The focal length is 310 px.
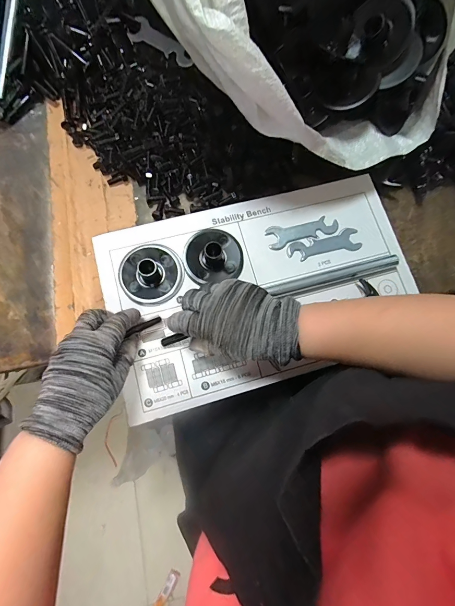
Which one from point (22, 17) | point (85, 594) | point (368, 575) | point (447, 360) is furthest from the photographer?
point (85, 594)

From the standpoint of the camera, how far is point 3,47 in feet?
1.340

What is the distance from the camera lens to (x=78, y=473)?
3.146 feet

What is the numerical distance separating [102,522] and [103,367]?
968mm

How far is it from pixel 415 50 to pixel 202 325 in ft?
1.239

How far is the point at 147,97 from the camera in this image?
37.9 cm

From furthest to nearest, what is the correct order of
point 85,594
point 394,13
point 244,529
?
point 85,594 > point 394,13 > point 244,529

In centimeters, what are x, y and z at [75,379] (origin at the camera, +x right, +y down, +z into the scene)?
(-12.7, 6.5, 26.3)

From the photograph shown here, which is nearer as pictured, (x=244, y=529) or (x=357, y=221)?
(x=244, y=529)

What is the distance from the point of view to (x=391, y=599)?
133 mm

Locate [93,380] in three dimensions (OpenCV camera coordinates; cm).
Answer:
(-11.4, 6.6, 26.8)

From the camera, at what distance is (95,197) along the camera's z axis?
0.406m

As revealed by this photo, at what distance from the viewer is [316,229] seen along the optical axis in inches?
15.74

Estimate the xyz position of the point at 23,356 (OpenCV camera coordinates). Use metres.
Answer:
(-0.232, 0.061, 0.357)

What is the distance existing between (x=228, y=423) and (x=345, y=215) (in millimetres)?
311

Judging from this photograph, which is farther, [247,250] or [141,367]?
[247,250]

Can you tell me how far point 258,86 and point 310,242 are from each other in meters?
0.182

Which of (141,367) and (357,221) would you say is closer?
(141,367)

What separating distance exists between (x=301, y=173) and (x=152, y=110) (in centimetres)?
20.5

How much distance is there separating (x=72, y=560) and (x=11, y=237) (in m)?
0.978

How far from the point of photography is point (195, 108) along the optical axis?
379mm

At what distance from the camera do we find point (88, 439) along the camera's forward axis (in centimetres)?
100.0

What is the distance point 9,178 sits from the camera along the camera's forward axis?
0.410 m
